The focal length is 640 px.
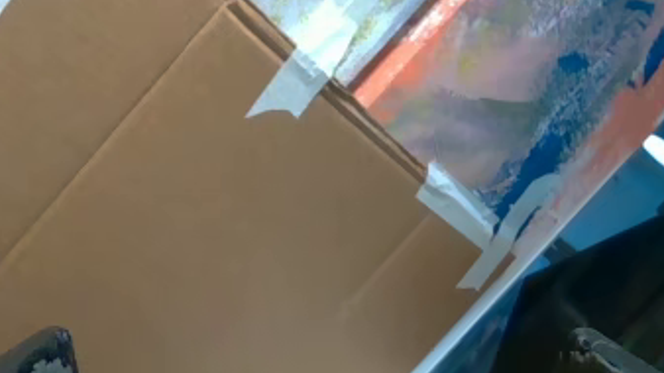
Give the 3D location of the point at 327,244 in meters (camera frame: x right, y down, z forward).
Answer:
(-0.006, 0.061, 0.689)

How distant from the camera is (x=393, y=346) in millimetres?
862

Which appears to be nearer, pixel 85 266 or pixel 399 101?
pixel 85 266

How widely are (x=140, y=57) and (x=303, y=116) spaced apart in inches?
6.46

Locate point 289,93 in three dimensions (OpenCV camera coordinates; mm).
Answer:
(-38, -83, 558)

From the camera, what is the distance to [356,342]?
0.816 metres

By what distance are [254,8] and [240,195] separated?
0.584 feet

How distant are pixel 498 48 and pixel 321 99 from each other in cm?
21.5

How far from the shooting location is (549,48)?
0.708 metres

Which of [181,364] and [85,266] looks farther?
[181,364]

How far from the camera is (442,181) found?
733 millimetres

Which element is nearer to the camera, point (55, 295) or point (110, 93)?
point (110, 93)

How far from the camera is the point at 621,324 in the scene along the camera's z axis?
1.100 m

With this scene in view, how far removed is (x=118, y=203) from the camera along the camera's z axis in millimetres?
530

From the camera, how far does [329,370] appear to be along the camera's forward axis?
815 millimetres

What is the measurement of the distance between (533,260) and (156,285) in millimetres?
553

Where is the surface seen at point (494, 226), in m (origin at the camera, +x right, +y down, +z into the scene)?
(0.208, 0.051, 0.836)

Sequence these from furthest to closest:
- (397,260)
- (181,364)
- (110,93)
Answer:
1. (397,260)
2. (181,364)
3. (110,93)

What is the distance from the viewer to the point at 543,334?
0.987 metres

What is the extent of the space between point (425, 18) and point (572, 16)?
0.206 m

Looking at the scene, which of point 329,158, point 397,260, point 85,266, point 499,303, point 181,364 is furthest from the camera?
point 499,303

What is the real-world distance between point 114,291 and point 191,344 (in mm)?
123

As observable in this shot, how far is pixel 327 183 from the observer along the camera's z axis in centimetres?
64.2
